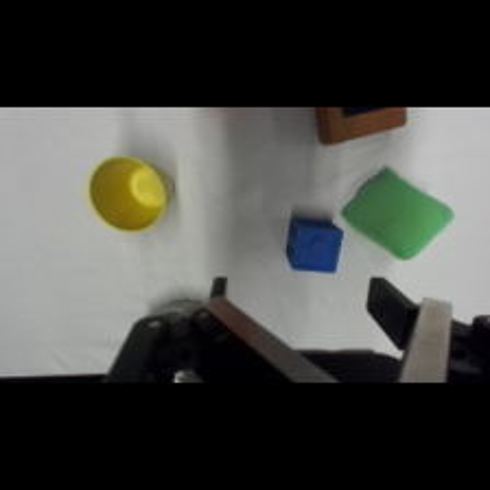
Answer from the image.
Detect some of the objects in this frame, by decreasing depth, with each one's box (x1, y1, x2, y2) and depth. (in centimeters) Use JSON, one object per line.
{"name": "yellow cup", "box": [90, 158, 173, 232], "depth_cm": 33.6}
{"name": "green bean bag", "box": [343, 168, 453, 260], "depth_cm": 33.1}
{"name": "blue cube", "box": [287, 219, 343, 273], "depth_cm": 32.4}
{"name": "brown wooden frame", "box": [315, 107, 407, 144], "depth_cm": 29.5}

